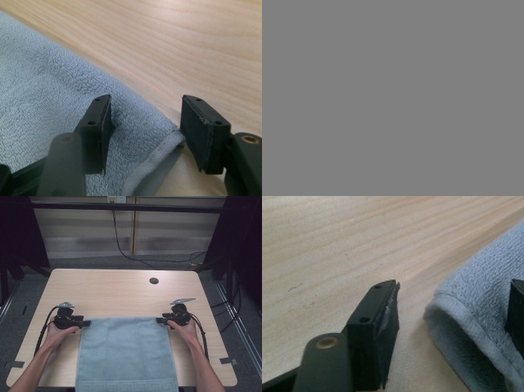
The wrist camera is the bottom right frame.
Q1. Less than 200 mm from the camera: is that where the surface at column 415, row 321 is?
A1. Yes

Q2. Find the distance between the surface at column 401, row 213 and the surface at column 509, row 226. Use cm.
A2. 7.7 cm

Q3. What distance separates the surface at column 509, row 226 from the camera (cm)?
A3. 15.7 cm

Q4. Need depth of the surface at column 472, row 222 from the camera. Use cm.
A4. 15.4 cm

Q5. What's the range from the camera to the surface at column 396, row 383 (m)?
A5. 0.104 m

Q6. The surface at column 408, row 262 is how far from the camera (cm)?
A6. 13.2 cm

